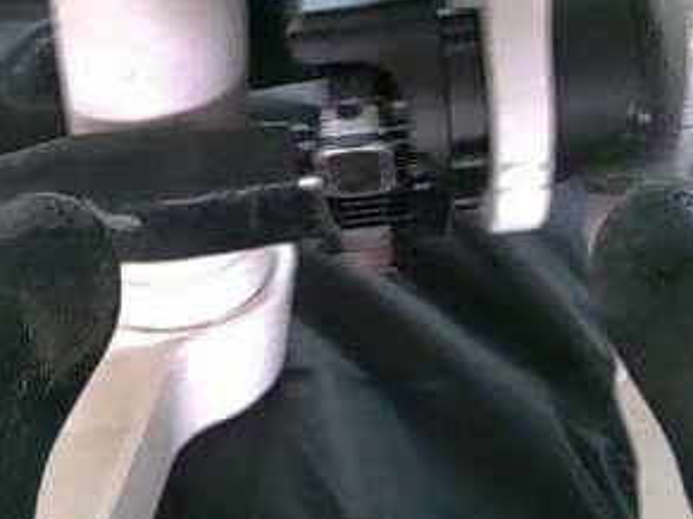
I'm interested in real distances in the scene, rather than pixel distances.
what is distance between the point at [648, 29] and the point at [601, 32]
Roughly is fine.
9 mm.

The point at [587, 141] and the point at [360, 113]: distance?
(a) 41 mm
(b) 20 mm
(a)

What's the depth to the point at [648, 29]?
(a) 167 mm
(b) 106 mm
(a)

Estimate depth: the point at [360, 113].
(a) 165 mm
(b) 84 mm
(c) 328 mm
(a)

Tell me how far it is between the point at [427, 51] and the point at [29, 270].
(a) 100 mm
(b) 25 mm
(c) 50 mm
(a)

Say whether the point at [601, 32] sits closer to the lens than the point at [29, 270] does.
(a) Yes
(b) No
(b)

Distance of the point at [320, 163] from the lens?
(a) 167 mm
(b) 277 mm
(a)

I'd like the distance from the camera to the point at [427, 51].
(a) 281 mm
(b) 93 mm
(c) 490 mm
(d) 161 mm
(d)

